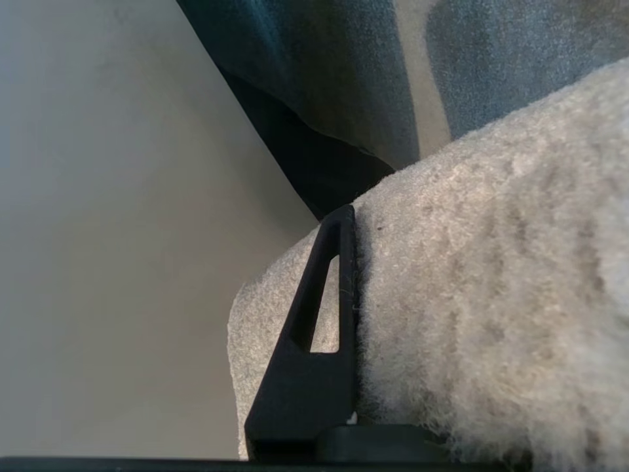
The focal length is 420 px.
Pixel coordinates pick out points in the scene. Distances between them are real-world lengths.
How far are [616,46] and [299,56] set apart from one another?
0.337m

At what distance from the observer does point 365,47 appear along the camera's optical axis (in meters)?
0.399

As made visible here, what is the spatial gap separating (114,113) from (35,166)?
0.041 m

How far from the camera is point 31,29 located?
0.175 m

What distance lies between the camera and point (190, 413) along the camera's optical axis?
0.329 m

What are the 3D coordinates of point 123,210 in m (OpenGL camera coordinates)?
(-0.100, 0.014, -0.230)

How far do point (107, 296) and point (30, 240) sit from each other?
2.07 inches

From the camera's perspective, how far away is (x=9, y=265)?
208mm

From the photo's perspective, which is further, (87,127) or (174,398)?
(174,398)

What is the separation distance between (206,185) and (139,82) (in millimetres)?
67

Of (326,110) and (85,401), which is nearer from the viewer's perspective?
(85,401)

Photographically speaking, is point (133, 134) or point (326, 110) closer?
point (133, 134)

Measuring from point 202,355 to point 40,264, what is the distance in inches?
5.18

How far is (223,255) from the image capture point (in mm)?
287

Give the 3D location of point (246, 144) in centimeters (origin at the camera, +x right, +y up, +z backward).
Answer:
(-4.1, 5.6, -26.4)

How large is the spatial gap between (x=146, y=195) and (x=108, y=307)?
0.070 meters

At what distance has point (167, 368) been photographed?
0.296 meters

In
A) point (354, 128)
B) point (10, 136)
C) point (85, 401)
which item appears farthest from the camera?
point (354, 128)

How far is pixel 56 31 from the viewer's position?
0.590ft

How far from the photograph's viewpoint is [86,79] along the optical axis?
19.4 cm

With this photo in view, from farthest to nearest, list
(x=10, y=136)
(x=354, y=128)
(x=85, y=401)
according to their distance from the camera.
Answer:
1. (x=354, y=128)
2. (x=85, y=401)
3. (x=10, y=136)

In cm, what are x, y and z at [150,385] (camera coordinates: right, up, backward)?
(-11.0, -10.1, -29.3)

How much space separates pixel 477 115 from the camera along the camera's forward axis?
371mm
